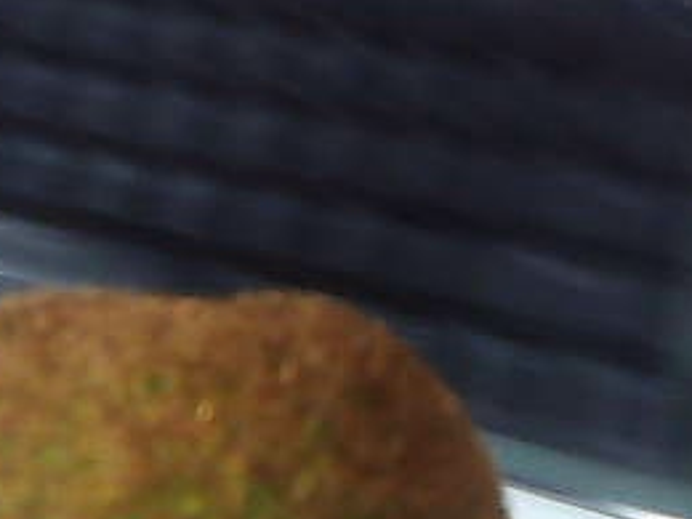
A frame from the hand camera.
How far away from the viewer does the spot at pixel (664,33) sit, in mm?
Its depth is about 250 millimetres.

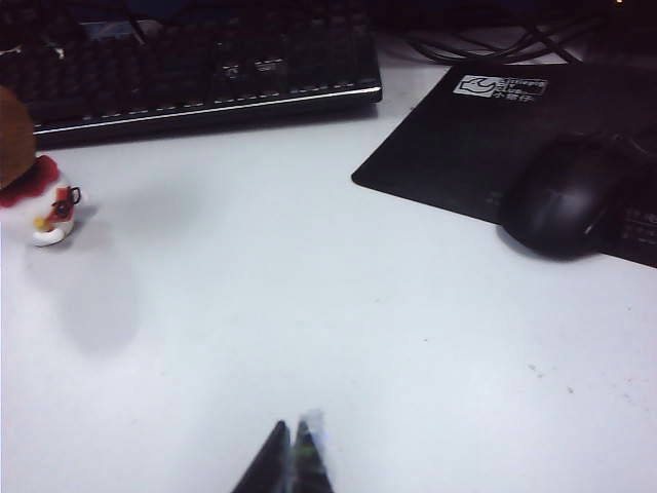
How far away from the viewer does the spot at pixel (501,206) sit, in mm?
Its depth is about 293 millimetres.

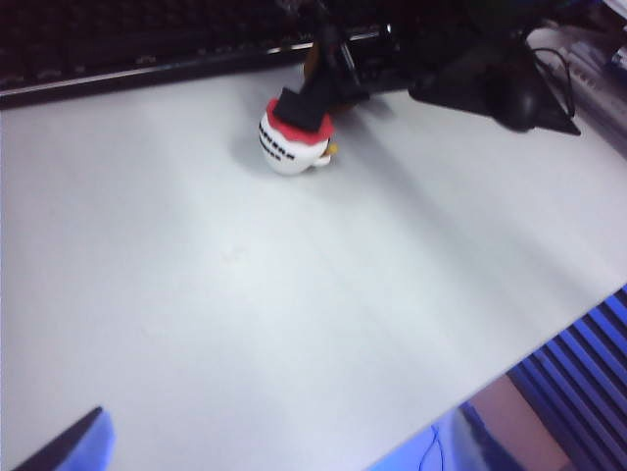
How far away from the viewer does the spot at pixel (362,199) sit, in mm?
Its depth is about 363 millimetres.

